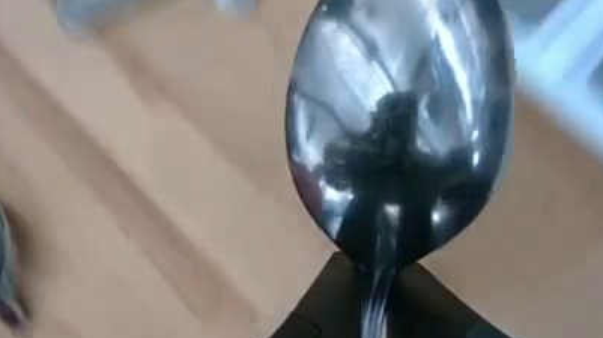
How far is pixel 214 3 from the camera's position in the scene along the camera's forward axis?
0.756 feet

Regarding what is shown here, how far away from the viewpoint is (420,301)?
0.257 feet

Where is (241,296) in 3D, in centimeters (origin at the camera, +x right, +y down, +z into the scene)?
(-2.9, 6.2, 23.4)

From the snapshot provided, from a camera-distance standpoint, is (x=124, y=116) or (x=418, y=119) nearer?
(x=418, y=119)

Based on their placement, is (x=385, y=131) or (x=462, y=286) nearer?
(x=385, y=131)

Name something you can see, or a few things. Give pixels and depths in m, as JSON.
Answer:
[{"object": "spoon", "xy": [400, 92], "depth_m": 0.077}]

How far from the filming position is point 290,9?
218 millimetres

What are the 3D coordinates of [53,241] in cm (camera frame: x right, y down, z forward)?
(-13.6, 4.0, 27.2)

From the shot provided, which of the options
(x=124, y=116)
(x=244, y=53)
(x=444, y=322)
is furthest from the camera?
(x=124, y=116)

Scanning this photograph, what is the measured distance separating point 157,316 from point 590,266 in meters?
0.203

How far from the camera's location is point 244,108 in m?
0.228

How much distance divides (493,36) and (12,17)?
0.911 feet

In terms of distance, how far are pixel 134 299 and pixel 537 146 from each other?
20.7cm

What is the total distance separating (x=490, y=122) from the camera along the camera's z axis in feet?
0.252

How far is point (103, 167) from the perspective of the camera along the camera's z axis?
0.257 meters

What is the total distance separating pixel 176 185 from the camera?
0.796ft

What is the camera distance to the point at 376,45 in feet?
0.256

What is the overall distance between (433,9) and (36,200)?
26.2 centimetres
